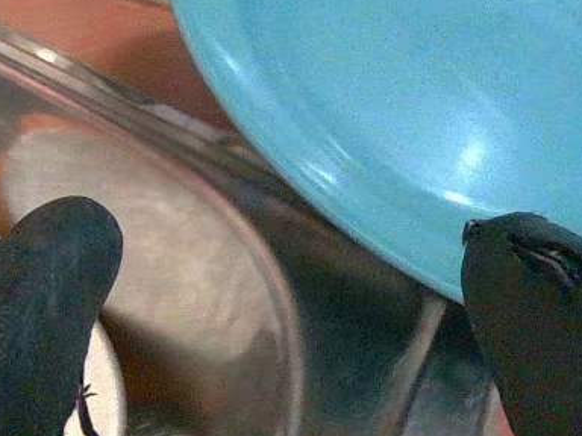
(1) The spot at (517, 140) is how far from the camera? (in centimetres)
Solution: 19.2 centimeters
(2) Distance, the spot at (510, 177) to the spot at (417, 179)? (in centimetres)
Solution: 3.0 centimeters
(3) which is nearer, the spot at (193, 220) or the spot at (67, 40)
Solution: the spot at (193, 220)
(4) Could you work out the distance between the spot at (38, 323) and the spot at (517, 140)? (in centimetres)
Solution: 16.1 centimeters
